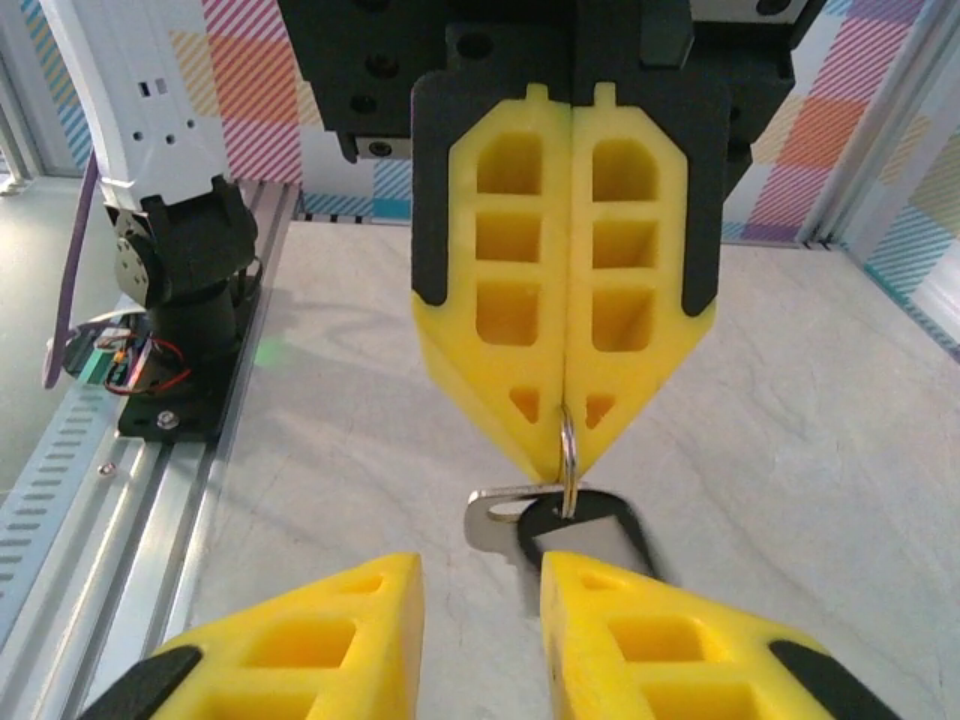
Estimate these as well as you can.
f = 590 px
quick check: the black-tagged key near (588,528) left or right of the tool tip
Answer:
right
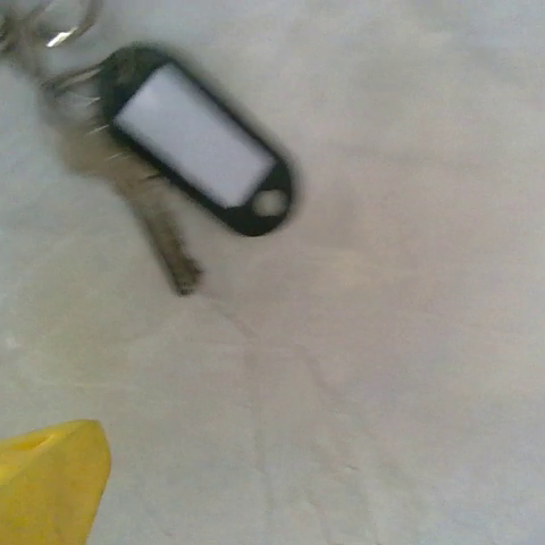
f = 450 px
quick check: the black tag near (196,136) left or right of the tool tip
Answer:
left
